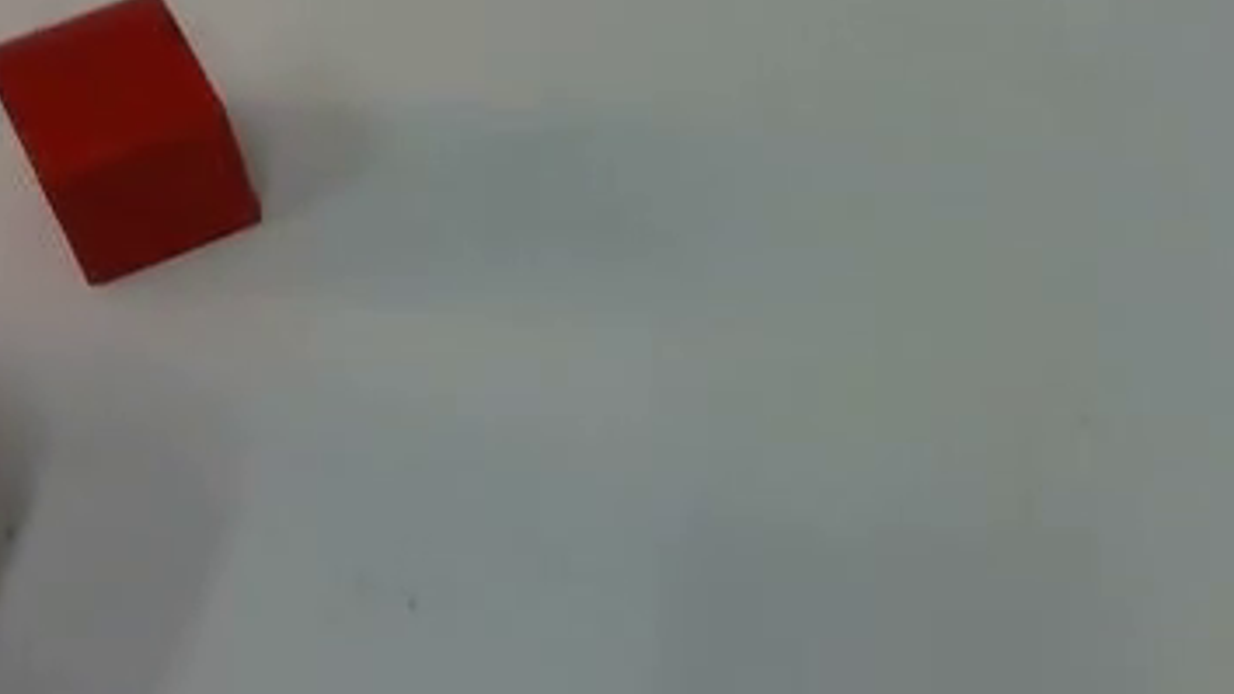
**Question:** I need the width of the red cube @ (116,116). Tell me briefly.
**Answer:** From the image, the width of the red cube @ (116,116) is estimated at 4.8 cm.

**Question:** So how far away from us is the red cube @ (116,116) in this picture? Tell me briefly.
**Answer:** From the lens, the red cube @ (116,116) is about 54.4 cm away.

